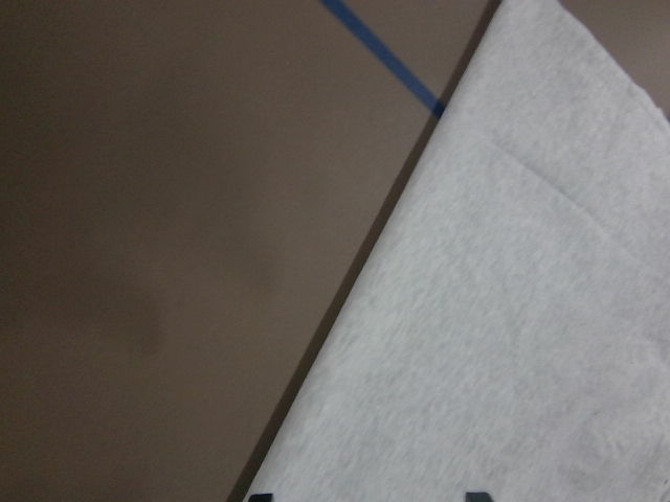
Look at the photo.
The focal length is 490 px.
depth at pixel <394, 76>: 270 mm
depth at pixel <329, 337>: 249 mm
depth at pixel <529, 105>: 319 mm
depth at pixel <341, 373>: 252 mm
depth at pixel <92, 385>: 199 mm
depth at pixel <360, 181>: 259 mm
